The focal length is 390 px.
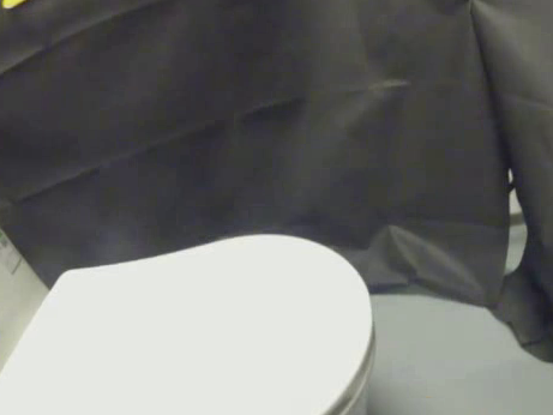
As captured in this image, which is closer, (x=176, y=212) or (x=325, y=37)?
(x=325, y=37)

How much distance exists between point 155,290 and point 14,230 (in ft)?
2.876

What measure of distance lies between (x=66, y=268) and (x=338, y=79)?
1007 millimetres

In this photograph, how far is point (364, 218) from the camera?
106.1cm

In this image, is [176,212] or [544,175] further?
[176,212]

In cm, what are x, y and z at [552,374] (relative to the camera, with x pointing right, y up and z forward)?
(61.1, -39.8, 61.3)

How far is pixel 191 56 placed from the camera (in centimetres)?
84.0

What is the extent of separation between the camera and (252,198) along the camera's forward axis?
3.471 feet

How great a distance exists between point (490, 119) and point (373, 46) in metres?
0.329

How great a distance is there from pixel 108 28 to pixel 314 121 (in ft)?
1.951

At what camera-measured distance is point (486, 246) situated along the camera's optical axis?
917 mm

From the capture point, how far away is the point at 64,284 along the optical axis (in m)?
0.511

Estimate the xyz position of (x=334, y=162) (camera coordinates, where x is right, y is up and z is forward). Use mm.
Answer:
(144, 135, 983)

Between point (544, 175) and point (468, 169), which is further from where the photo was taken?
point (468, 169)

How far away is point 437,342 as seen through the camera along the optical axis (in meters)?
0.802

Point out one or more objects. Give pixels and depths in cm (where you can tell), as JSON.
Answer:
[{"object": "toilet lid", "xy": [191, 358]}, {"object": "black cloth wall", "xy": [263, 106], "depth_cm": 92.6}, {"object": "pale grey floor", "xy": [455, 358], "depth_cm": 74.1}]

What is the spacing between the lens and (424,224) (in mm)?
998

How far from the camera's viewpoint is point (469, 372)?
2.263 feet
